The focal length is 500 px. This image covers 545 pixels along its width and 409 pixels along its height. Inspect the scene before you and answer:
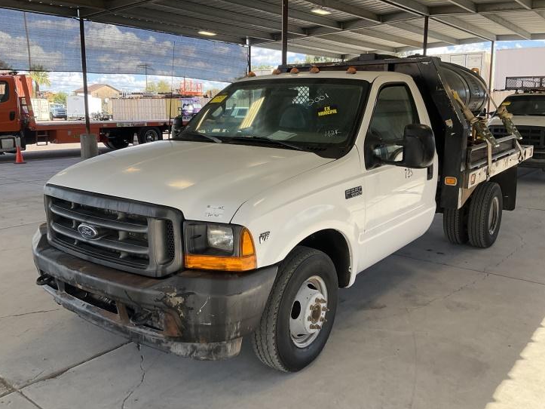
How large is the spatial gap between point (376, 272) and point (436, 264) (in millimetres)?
763

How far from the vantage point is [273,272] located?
2.89 m

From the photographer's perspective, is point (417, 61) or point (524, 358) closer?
point (524, 358)

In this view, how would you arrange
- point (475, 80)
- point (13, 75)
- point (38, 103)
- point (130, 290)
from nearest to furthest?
point (130, 290) < point (475, 80) < point (13, 75) < point (38, 103)

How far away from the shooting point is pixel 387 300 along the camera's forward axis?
455cm

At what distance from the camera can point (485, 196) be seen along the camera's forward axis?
5818mm

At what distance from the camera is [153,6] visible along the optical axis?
579 inches

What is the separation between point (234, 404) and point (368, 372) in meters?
0.92

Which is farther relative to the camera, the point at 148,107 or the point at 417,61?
the point at 148,107

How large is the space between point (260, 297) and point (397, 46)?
2255 cm

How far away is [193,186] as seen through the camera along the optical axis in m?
2.94

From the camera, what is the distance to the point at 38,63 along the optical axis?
50.4ft

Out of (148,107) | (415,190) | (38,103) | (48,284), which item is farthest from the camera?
(38,103)

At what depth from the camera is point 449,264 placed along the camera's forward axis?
5.55m

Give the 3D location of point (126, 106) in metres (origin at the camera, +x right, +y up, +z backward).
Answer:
(-5.75, 3.87, -19.73)

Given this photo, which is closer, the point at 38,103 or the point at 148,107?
the point at 148,107

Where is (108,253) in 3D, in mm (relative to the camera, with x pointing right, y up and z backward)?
(-1003, -303, -3093)

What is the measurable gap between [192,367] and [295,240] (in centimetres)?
121

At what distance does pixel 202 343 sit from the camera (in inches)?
109

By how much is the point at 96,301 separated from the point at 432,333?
2.48 meters

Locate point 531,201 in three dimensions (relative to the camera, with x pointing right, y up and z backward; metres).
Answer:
(4.66, 0.06, -9.06)

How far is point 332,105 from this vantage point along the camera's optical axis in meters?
3.96

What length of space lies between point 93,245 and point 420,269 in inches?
138
